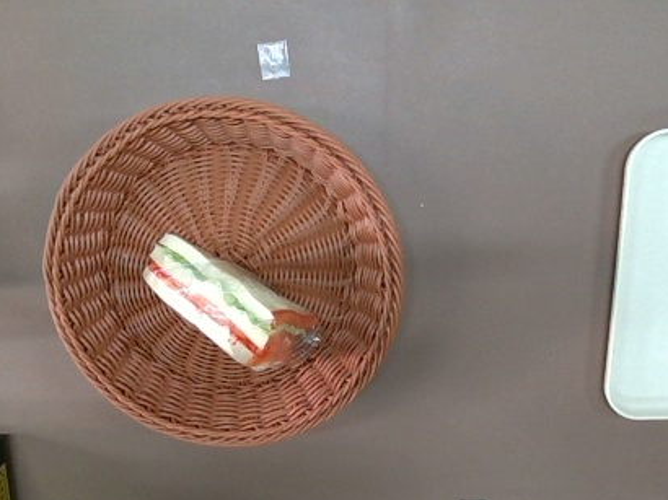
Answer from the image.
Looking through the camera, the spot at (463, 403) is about 59 centimetres away.
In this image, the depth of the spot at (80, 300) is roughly 53 centimetres.
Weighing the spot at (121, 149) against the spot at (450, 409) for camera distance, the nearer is the spot at (121, 149).
